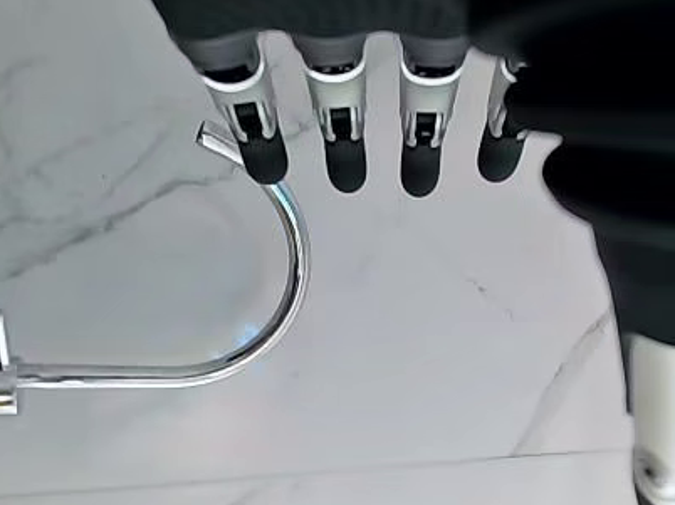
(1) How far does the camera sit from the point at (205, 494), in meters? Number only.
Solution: 0.541
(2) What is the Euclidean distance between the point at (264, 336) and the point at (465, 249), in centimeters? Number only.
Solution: 29.3
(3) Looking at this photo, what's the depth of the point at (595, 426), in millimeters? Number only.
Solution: 705
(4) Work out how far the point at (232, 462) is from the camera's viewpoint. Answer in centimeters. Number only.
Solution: 55.1
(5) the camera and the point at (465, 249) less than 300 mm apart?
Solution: no
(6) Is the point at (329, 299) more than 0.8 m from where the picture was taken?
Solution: no
